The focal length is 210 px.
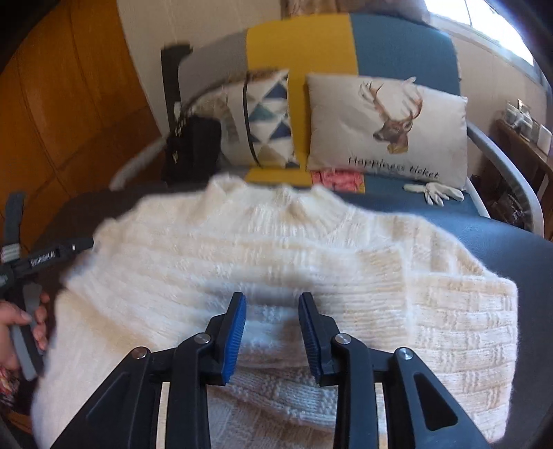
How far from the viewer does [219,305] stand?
162mm

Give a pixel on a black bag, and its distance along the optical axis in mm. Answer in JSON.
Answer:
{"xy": [194, 149], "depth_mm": 578}

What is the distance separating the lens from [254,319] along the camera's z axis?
0.14 m

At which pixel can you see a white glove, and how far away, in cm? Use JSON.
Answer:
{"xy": [436, 193], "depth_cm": 45.4}

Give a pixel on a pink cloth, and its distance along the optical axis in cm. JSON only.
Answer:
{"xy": [337, 180], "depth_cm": 56.1}

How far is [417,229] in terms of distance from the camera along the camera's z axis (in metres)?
0.16

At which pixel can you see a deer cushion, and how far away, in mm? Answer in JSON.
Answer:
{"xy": [384, 128], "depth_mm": 447}

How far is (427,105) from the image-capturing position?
0.38m

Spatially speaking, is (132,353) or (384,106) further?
(384,106)

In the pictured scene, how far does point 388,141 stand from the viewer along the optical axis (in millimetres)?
460

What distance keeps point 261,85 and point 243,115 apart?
0.11 m

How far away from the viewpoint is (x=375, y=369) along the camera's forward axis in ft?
0.20

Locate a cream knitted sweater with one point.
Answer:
(277,263)

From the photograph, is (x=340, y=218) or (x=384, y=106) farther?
(x=384, y=106)

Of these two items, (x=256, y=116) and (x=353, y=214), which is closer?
(x=353, y=214)

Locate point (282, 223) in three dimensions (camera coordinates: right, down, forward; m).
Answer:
(0.010, -0.017, 0.202)

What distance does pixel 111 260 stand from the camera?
0.737 ft

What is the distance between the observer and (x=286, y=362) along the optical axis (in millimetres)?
121

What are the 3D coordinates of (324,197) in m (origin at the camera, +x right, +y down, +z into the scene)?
(0.053, -0.046, 0.211)

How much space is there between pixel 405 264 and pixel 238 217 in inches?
6.55

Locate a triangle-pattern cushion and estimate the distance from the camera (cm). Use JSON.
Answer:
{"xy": [266, 121], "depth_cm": 57.2}

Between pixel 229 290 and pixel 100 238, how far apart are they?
0.27 meters
